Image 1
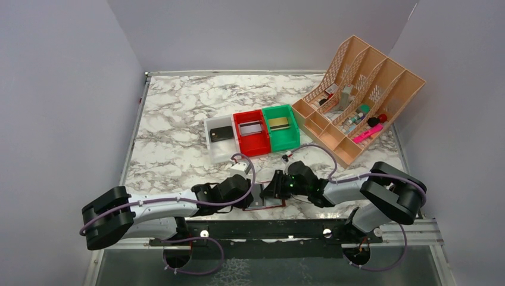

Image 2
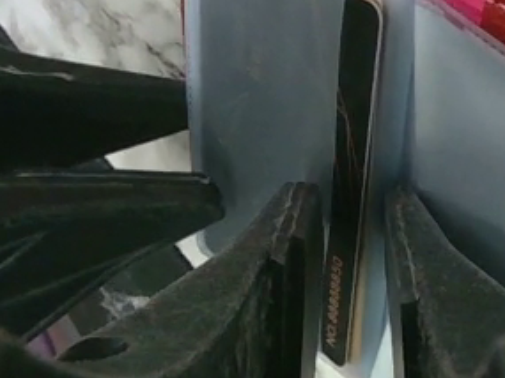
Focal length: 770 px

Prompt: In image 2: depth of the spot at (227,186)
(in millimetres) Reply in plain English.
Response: The z-distance from the camera to the spot at (227,186) is 183 mm.

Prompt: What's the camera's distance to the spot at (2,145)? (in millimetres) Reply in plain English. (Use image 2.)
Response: The spot at (2,145) is at a depth of 193 mm.

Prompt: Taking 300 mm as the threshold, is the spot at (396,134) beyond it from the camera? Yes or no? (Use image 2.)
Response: no

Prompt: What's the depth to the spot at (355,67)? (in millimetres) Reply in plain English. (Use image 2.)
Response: The depth of the spot at (355,67) is 133 mm.

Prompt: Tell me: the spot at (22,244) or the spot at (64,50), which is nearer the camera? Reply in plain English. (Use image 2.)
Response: Looking at the spot at (22,244) and the spot at (64,50), the camera sits closer to the spot at (22,244).

